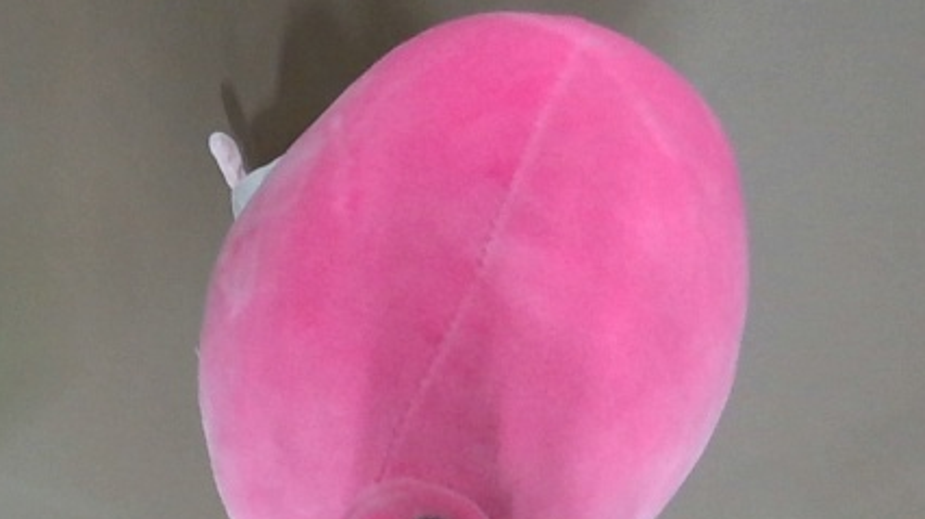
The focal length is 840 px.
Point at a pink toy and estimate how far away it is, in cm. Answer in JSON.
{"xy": [478, 296], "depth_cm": 17.0}
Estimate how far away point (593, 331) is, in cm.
17.3
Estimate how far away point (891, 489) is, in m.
0.579
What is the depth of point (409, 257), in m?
0.174
